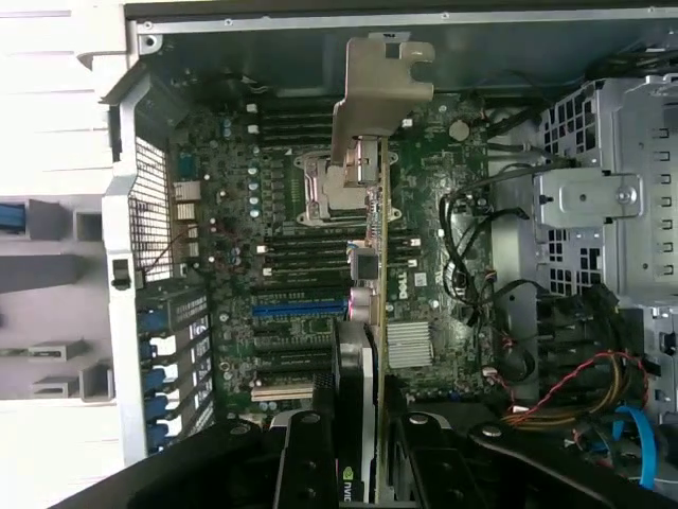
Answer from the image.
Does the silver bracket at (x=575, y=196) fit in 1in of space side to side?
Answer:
No
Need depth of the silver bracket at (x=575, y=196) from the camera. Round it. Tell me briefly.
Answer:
The silver bracket at (x=575, y=196) appears at a camera distance of 34cm.
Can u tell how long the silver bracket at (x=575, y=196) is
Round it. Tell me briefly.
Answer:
Tip to tip, the silver bracket at (x=575, y=196) measures about 9cm.
